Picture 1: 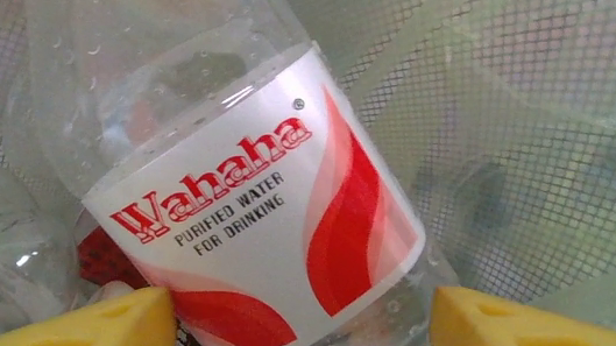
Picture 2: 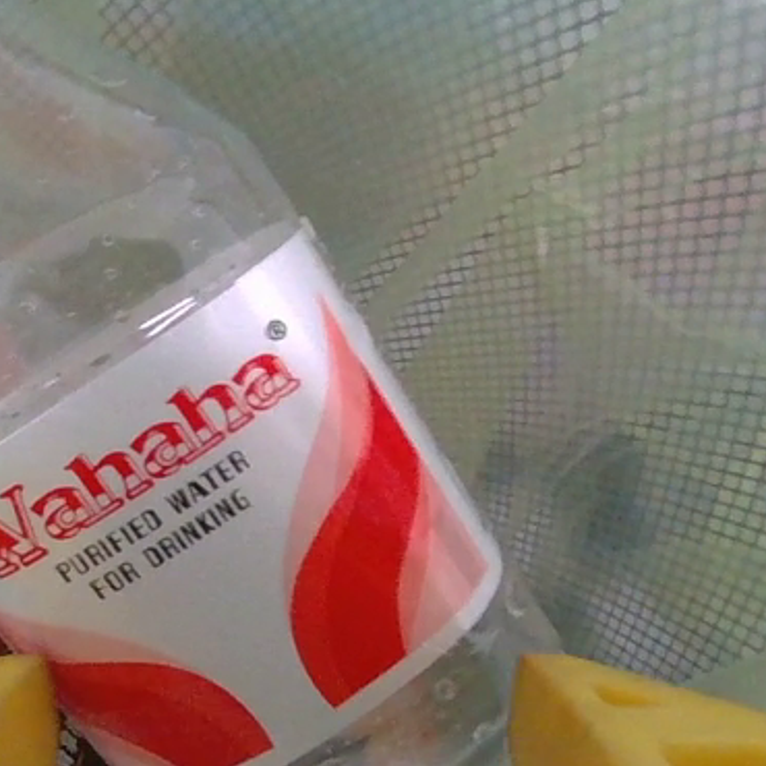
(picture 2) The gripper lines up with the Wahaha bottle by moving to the left.
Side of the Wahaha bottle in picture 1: left.
